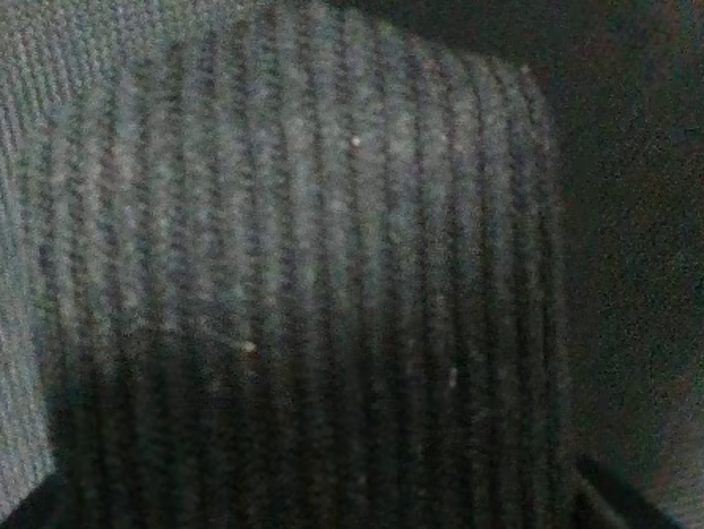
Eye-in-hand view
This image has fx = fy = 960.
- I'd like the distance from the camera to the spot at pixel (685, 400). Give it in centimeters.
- approx. 17.4cm
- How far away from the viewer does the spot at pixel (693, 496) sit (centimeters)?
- approx. 17.8cm
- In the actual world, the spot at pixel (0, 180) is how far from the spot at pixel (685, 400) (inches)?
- approx. 4.9in
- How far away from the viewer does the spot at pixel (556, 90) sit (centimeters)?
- approx. 16.0cm
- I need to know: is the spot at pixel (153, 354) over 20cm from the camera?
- no
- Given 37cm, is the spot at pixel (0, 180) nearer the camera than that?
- yes
